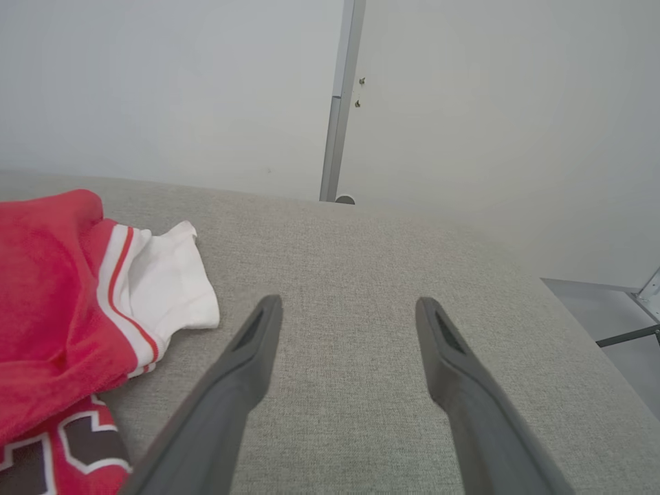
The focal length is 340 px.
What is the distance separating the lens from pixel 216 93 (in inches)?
20.91

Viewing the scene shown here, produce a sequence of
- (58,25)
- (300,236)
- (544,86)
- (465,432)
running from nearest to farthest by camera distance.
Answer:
(465,432) < (300,236) < (58,25) < (544,86)

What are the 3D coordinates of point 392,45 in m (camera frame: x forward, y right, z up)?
(0.532, 0.101, 0.325)

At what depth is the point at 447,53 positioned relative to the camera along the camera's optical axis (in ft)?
1.787

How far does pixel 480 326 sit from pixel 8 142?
2.450ft

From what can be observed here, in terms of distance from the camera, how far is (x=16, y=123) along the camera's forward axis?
1.756 ft

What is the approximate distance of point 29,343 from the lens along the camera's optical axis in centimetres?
15.0

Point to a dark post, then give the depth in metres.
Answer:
[335, 124], 0.593 metres

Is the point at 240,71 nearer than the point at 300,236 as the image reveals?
No

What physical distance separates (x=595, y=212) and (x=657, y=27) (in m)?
0.373

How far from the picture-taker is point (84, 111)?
0.533 m

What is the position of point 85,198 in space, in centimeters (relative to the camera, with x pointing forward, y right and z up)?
(23.2, -16.6, 3.3)

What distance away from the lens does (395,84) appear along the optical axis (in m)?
0.569

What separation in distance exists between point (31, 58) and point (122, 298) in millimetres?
520

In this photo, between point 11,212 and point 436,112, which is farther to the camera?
point 436,112

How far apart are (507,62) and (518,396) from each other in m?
0.565

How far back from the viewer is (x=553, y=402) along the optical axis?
220 millimetres

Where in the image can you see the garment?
(8, 274)

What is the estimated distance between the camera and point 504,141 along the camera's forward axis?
63.9 cm
